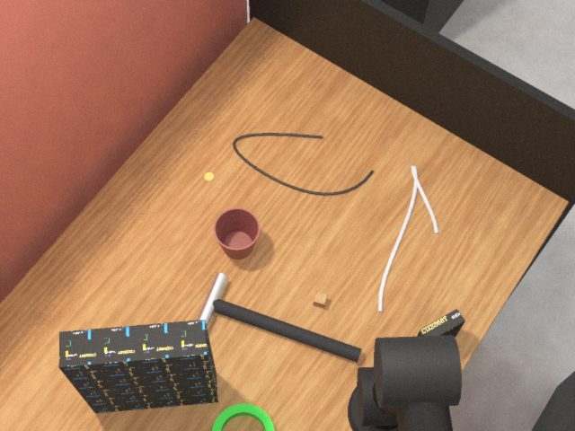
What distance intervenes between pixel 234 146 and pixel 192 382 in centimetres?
52.2

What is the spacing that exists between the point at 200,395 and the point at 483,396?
1200mm

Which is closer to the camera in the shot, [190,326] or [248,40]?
[190,326]

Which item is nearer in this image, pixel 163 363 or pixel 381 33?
pixel 163 363

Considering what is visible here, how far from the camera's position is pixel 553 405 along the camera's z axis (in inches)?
91.29

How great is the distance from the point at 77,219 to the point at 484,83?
2.562 ft

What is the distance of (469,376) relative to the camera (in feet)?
8.185

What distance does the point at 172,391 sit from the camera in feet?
4.777

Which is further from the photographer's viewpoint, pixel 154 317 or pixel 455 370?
pixel 154 317

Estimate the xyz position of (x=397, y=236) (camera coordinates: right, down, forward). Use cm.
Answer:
(20.4, 3.9, 169.0)

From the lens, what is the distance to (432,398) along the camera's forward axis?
116.1 cm

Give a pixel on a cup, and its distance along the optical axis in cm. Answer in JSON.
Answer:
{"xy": [236, 232], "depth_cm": 168.5}

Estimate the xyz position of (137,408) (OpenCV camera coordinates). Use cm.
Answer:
(-25.4, 32.5, 153.7)

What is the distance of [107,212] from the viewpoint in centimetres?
170.2

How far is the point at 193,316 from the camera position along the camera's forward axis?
5.312 feet

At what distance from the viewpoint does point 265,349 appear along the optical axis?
159.5cm

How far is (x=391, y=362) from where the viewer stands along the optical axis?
115.6 centimetres

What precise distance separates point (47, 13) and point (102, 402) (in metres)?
0.621
